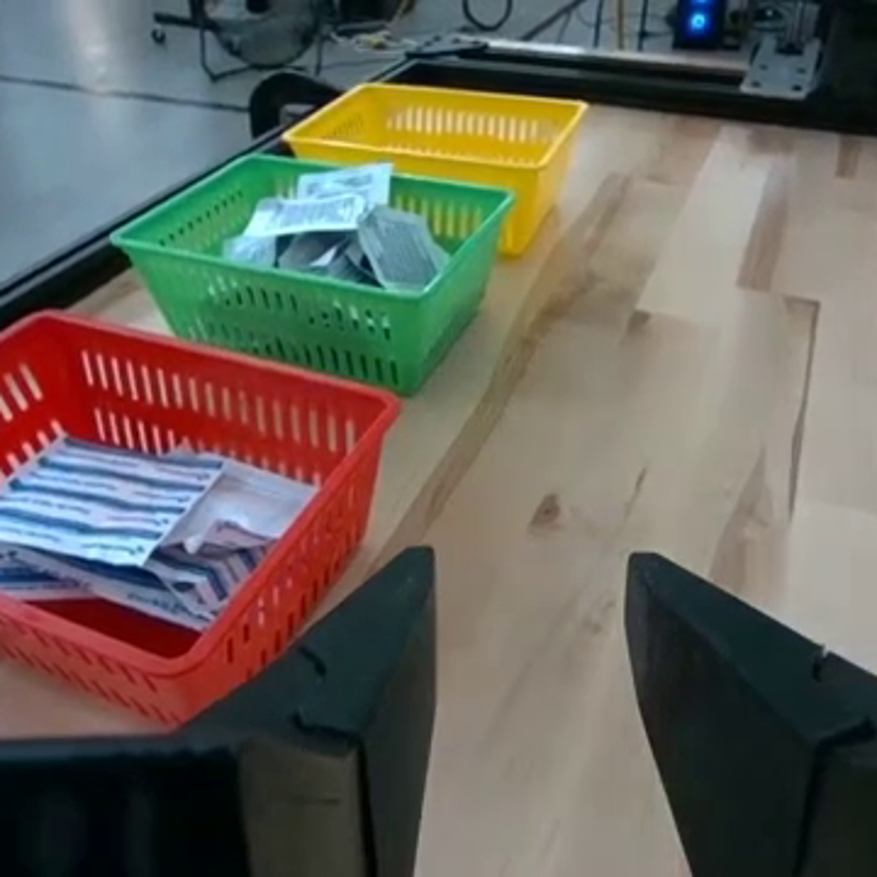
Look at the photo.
### How far is the green basket at column 349, row 330 laterally from where the fingertips are?
5.9 cm to the left

### Is the red basket at column 74, row 376 less than 10 cm from where the fingers end? Reply YES or NO.
NO

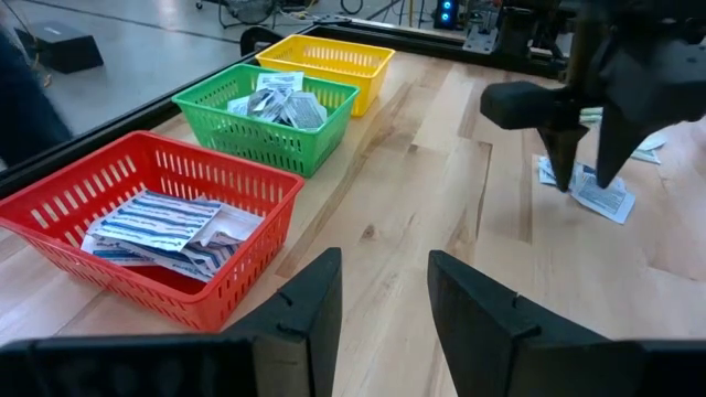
### How far is the green basket at column 292, row 149 laterally from where the fingertips are?
6.7 cm to the left

### Is the red basket at column 50, row 211 less than 10 cm from where the fingers end? Reply YES or NO.
NO

